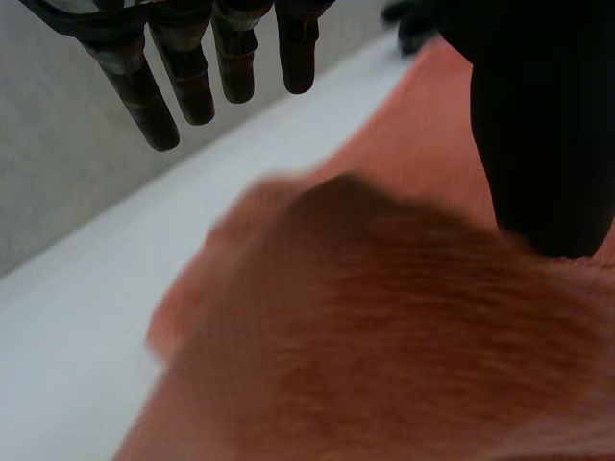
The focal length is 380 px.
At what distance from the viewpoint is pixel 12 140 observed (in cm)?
50.7

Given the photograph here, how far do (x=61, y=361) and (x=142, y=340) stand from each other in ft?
0.235

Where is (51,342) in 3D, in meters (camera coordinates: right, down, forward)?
(-0.192, 0.081, 0.279)

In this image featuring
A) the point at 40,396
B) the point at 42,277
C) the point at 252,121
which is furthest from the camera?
the point at 252,121

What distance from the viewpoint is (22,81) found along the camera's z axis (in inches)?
19.84

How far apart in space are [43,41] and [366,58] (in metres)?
0.520

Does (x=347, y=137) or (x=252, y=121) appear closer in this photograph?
(x=347, y=137)

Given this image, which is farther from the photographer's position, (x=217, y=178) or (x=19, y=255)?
(x=19, y=255)

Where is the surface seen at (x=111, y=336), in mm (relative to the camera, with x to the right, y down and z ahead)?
(-130, 68, 248)

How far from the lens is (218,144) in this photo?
2.089 ft

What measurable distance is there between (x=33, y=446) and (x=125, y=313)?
0.092 meters

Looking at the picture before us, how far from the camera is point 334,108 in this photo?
0.491m

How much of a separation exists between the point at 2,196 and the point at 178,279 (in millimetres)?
413

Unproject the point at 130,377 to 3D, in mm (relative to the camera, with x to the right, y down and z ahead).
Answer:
(-97, 78, 203)

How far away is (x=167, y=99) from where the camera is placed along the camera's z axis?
0.617 m

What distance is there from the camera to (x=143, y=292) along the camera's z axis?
28.1cm

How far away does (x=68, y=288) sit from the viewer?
361 mm

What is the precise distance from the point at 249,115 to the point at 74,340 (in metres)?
0.538

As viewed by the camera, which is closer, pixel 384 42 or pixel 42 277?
pixel 42 277

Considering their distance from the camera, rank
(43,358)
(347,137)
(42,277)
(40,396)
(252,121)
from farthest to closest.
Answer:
1. (252,121)
2. (42,277)
3. (347,137)
4. (43,358)
5. (40,396)

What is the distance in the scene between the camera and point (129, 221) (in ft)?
1.547

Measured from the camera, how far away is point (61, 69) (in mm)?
527

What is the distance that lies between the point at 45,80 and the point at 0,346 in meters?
0.383
